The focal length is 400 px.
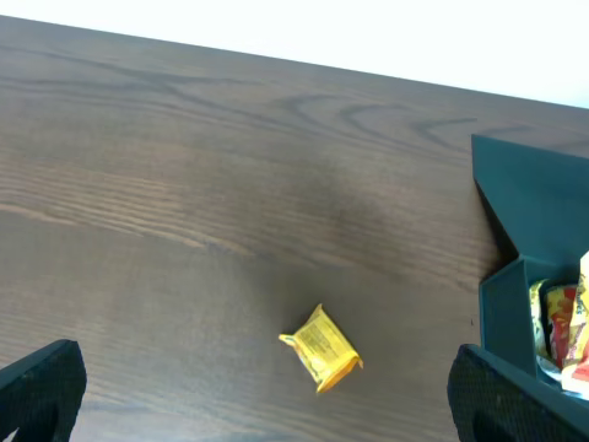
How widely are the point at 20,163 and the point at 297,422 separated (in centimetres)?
46.4

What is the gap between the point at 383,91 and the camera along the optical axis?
2.078 feet

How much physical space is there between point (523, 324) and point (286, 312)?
0.768 ft

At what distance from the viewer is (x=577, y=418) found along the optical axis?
0.064 meters

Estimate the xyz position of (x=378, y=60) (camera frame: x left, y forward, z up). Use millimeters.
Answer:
(-131, 641, 253)

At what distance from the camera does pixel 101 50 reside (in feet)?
1.992

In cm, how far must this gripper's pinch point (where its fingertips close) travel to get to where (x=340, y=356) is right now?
33.0

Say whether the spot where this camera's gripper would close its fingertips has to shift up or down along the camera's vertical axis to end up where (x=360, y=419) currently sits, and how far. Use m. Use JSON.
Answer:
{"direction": "down", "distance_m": 0.165}

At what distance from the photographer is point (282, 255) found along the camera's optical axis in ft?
1.565

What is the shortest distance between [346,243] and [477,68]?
1.222 feet

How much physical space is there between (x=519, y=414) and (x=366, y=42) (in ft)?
2.065

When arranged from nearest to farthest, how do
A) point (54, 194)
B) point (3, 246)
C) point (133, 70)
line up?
point (3, 246), point (54, 194), point (133, 70)

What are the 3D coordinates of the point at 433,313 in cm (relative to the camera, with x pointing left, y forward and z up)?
(-15.7, 46.6, -10.6)

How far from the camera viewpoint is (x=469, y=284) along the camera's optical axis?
0.490m

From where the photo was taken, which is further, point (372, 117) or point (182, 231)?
point (372, 117)

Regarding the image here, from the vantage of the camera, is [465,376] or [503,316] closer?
[465,376]

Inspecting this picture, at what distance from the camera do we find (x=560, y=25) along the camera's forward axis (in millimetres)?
576

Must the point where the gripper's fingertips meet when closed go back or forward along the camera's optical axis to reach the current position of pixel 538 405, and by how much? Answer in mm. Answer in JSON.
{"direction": "back", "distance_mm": 26}

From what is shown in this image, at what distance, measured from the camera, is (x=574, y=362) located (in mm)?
379

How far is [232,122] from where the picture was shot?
1.862 feet

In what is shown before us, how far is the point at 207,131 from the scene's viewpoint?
55.4 centimetres

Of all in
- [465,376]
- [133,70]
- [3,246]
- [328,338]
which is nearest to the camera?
[465,376]

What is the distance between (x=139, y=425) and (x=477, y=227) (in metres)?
0.458

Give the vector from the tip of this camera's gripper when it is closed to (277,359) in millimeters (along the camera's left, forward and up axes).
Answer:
(10, 325, -112)

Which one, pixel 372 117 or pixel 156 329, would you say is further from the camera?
pixel 372 117

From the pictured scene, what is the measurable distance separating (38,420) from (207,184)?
448 millimetres

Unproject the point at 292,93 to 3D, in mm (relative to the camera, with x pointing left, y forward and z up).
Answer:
(4, 608, 193)
